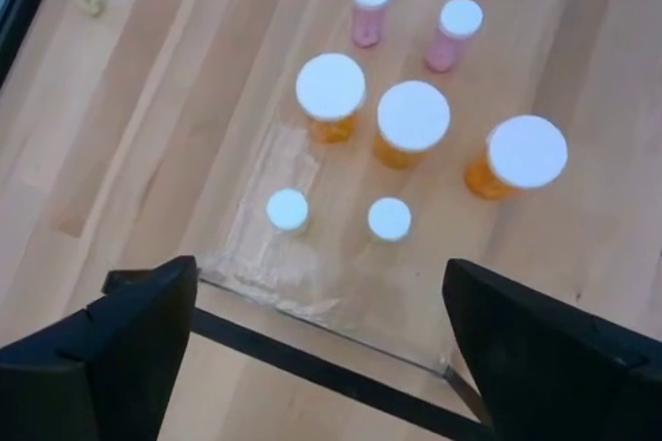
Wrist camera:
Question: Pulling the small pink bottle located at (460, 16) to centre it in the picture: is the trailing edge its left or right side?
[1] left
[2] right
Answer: 2

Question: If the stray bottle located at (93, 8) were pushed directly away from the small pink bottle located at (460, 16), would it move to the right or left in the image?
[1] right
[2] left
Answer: 2

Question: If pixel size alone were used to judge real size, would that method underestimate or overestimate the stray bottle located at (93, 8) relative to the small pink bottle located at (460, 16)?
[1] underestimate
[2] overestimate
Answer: 1

